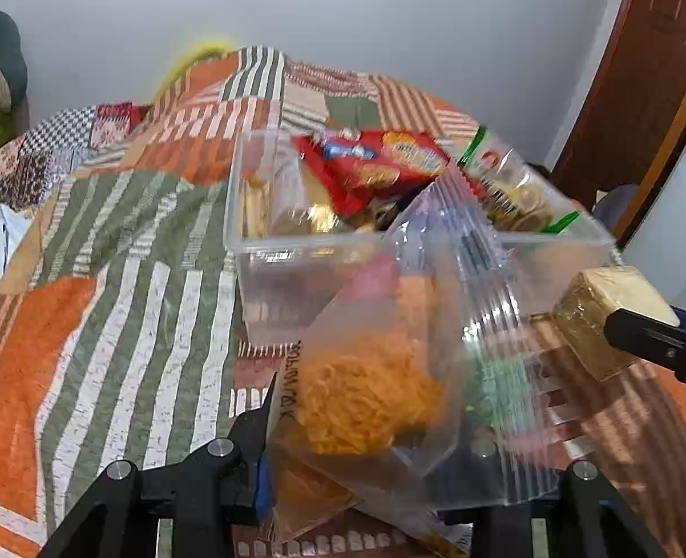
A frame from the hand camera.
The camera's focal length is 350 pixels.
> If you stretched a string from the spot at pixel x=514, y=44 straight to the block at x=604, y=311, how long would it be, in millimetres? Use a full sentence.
A straight line from the spot at pixel x=514, y=44 to the block at x=604, y=311 would be 1883 mm long.
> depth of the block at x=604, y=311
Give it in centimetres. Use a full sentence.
The distance between the lens and the block at x=604, y=311 is 13.5 cm.
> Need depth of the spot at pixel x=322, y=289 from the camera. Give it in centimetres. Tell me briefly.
The spot at pixel x=322, y=289 sits 16.7 cm from the camera.
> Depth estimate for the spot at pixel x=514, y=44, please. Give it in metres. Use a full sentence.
The camera is separated from the spot at pixel x=514, y=44 by 1.352 m.
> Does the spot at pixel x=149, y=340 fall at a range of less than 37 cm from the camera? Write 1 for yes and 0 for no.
1
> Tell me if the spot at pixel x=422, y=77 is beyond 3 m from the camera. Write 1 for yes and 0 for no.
0
